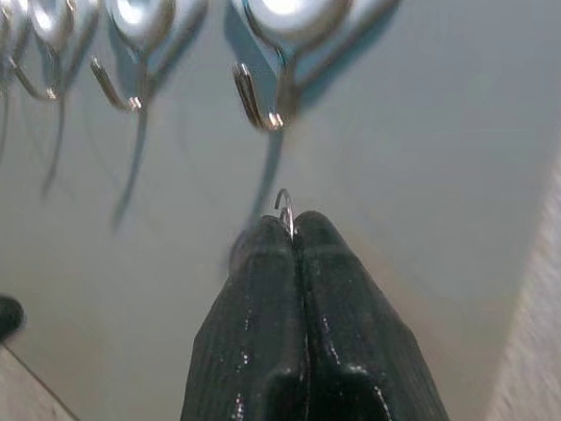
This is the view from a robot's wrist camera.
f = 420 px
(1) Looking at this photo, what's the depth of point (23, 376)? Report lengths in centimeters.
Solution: 25.0 centimeters
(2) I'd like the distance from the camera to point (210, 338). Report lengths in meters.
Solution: 0.062 meters
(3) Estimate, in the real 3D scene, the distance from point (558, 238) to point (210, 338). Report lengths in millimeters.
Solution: 74 millimeters
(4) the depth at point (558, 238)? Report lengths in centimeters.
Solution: 8.9 centimeters
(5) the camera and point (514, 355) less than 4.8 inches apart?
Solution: yes
